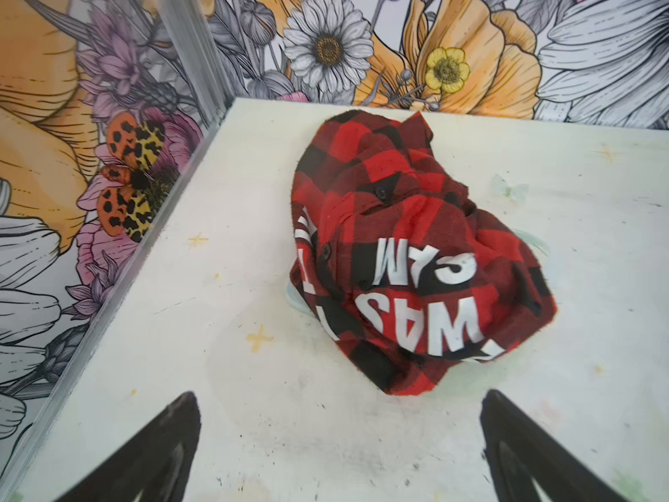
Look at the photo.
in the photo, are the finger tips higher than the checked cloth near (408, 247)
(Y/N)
N

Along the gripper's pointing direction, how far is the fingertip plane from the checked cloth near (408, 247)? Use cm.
about 12.8 cm

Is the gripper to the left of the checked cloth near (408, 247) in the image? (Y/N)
Y

